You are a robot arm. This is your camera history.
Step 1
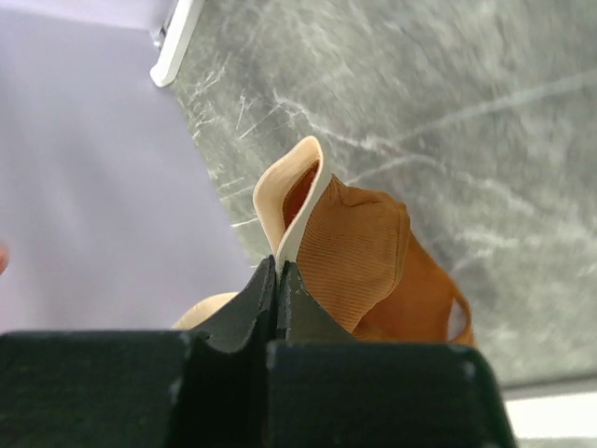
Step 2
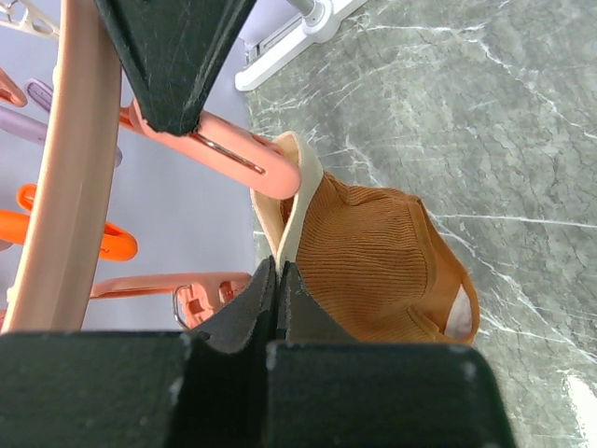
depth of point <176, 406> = 1.3 in
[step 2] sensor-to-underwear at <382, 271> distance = 7.6 in
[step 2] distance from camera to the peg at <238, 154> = 4.6 in
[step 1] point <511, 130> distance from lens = 10.6 in
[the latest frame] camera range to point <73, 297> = 3.4 in
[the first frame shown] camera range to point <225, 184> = 21.6 in
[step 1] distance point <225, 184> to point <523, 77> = 15.7 in
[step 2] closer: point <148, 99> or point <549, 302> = Point <148, 99>
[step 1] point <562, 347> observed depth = 10.8 in
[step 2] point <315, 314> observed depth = 3.6 in
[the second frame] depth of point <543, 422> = 12.4 in
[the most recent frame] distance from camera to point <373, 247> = 7.8 in
